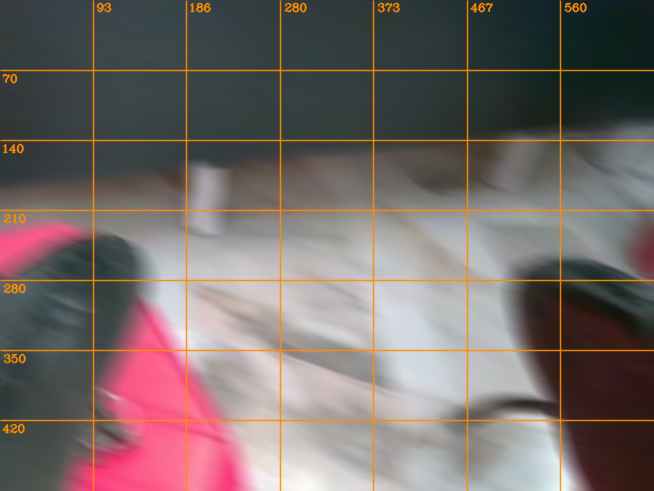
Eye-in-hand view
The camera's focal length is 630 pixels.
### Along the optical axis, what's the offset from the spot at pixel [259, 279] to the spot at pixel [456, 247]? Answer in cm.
19 cm.

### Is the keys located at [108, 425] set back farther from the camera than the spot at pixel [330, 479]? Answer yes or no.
No.

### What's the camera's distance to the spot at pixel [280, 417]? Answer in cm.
89 cm.

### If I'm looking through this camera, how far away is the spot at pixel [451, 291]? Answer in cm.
116 cm.

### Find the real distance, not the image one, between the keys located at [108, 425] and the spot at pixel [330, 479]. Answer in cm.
56 cm.

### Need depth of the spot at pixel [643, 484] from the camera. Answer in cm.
7 cm.

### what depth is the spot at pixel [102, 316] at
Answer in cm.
8 cm.

